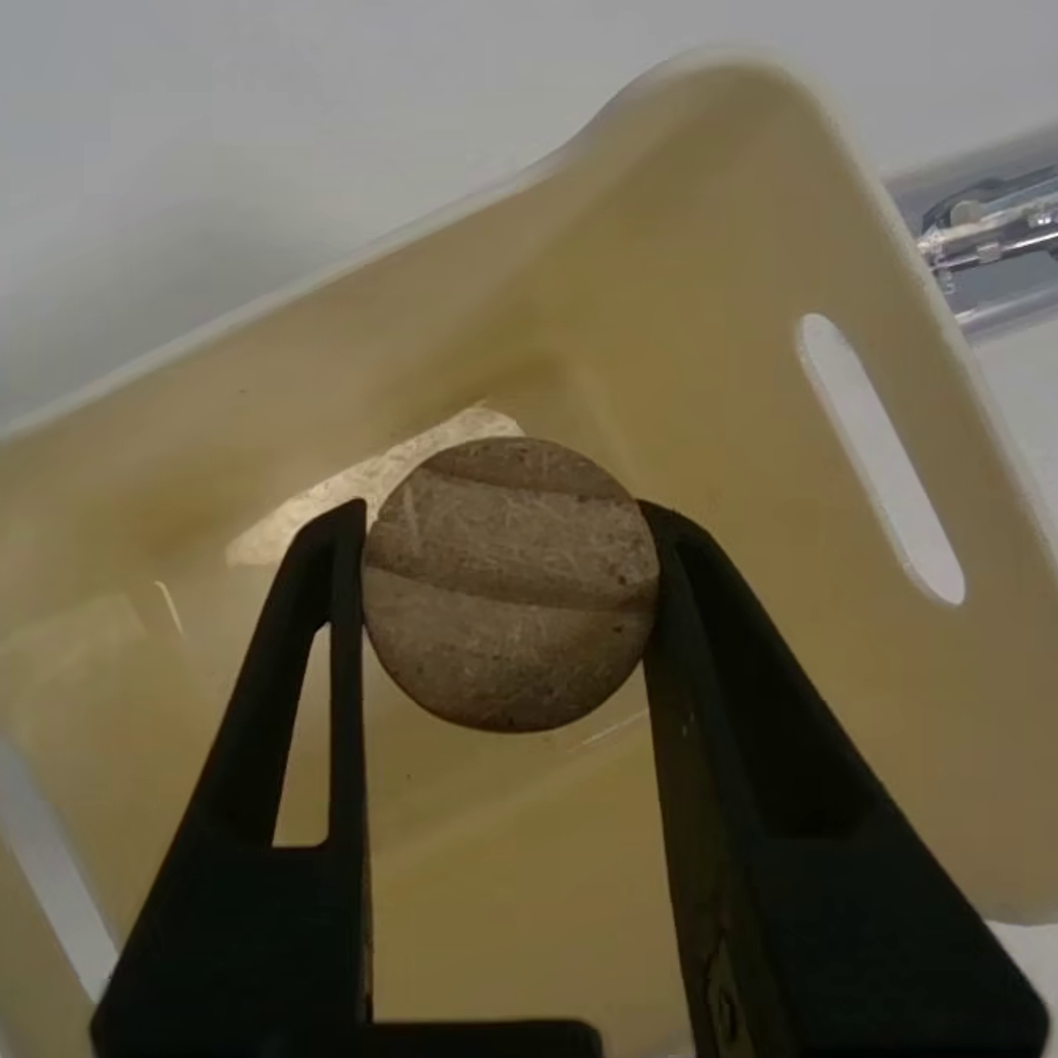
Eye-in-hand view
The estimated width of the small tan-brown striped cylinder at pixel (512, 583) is 3 centimeters.
